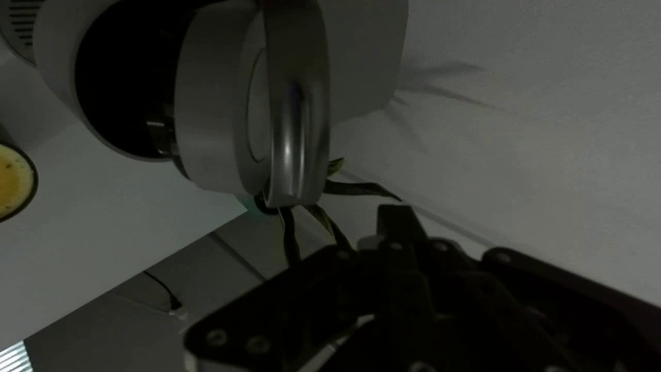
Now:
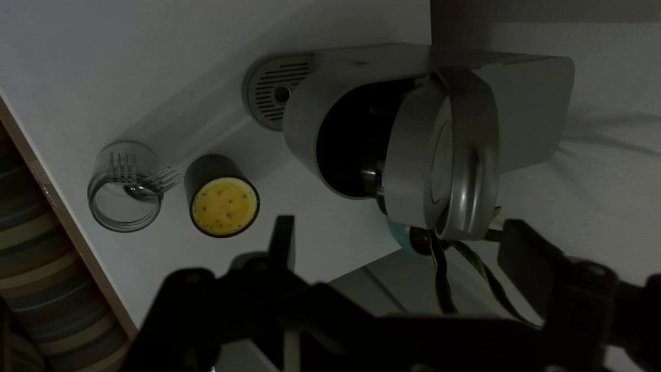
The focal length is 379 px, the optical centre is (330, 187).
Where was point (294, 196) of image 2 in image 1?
[101, 161]
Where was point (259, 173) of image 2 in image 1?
[43, 134]
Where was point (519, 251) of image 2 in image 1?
on the gripper
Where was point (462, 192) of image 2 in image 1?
[286, 145]
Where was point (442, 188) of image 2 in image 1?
[265, 140]
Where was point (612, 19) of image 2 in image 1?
out of view
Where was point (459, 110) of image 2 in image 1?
[275, 30]
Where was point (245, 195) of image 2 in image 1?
[9, 164]
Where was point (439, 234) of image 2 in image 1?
[266, 201]
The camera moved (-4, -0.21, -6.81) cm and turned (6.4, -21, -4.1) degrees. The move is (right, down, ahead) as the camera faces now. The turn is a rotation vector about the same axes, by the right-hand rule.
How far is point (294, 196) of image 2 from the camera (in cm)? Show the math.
Match in image 1: (101, 161)
Lens distortion: small
With the camera's turn undone = (101, 161) rotated by (-6.4, 21, 4.1) degrees = (263, 195)
Disparity in x = 263 - 294 = -31 px
Pixels from centre = 263 - 330 = -67 px
Depth = (focal length * move right - pixels from centre * move ahead) / disparity = (379 * (-4) - (-67) * (-6.81)) / (-31) = (-1516 - 456.27) / (-31) = -1972.27 / (-31) = 63.6 cm
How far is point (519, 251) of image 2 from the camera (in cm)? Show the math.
Match in image 1: it moves with the camera, so can't triangulate
Estimated depth: about 14.5 cm
